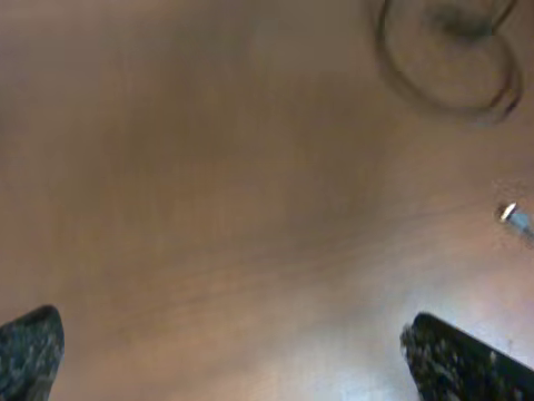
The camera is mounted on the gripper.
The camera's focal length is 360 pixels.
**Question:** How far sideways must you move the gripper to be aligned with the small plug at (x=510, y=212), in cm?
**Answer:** 28.4cm to the right.

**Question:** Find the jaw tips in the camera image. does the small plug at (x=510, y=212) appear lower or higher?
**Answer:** Higher.

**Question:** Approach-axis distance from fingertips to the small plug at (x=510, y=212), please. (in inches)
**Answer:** Roughly 10.5in.

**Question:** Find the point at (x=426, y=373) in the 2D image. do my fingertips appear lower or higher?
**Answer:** Higher.

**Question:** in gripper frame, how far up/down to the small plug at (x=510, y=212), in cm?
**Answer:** 10.6cm down.

